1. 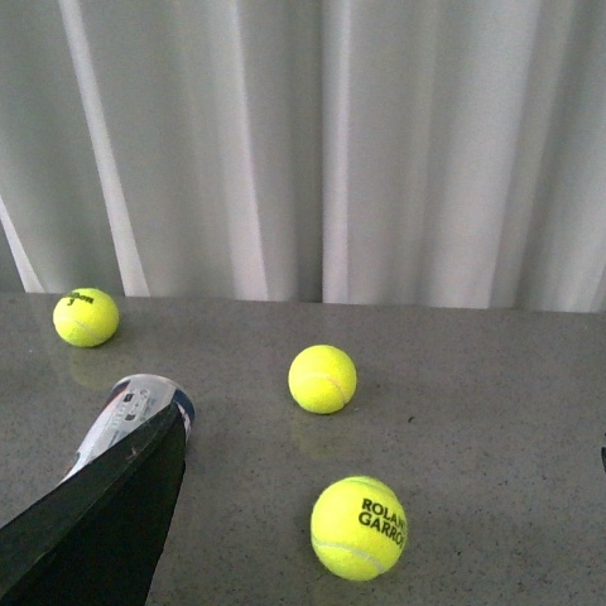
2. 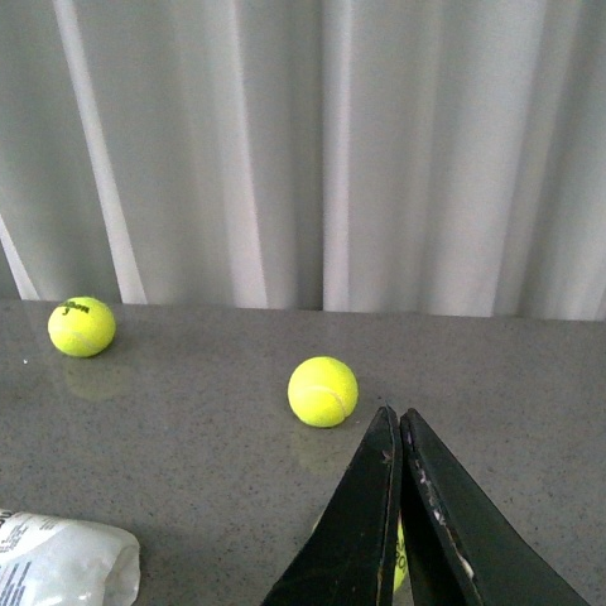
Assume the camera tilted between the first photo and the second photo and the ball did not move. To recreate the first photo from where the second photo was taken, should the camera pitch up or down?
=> up
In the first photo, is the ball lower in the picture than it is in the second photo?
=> yes
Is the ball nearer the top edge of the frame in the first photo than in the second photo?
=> no
